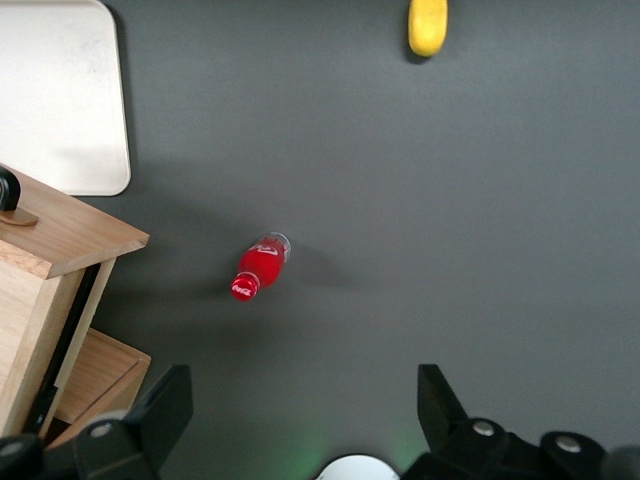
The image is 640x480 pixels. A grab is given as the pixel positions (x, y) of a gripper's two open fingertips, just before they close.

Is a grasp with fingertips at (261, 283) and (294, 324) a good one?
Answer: No

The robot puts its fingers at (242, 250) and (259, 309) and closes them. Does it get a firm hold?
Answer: Yes

